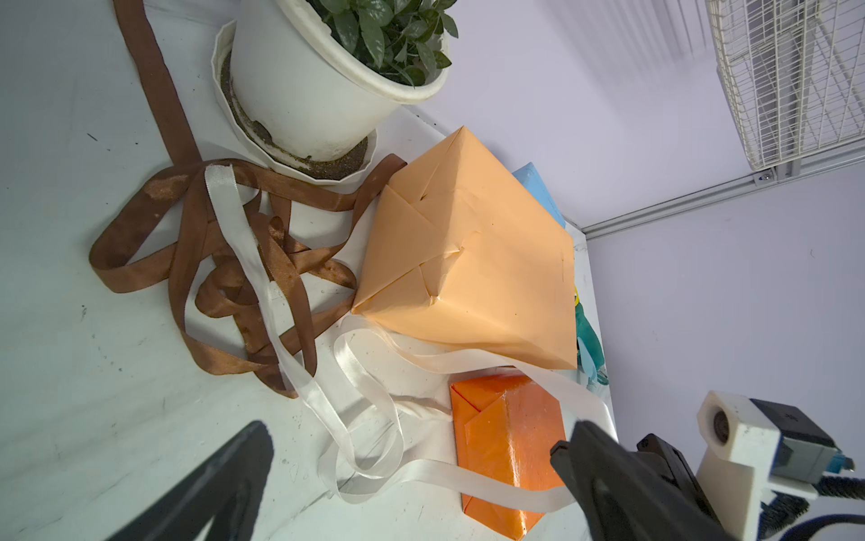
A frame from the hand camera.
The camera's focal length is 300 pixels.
Measured from the fingertips, the white ribbon at x=434, y=472 is eleven inches away.
Along the tool axis, the brown ribbon at x=226, y=295 sits beyond the tool tip by five inches.
Measured left/right from the fingertips, the brown ribbon at x=226, y=295 sits six inches left.
